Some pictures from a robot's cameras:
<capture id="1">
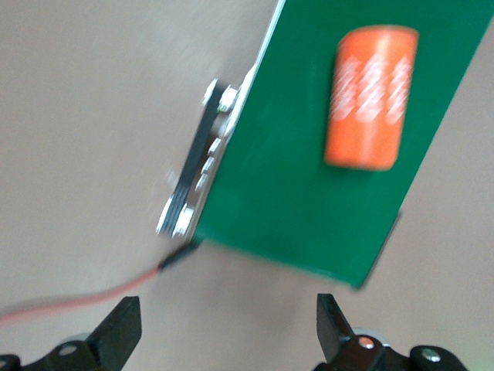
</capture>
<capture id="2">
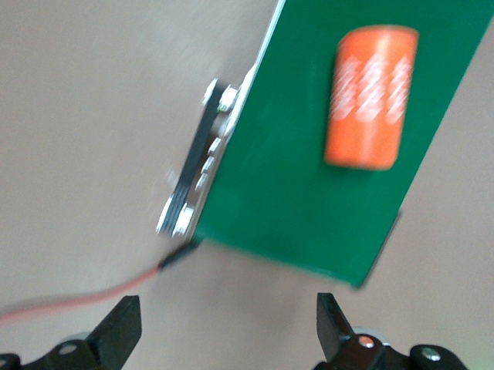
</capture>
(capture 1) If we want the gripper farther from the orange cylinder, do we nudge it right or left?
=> left
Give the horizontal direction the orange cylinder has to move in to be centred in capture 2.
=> left
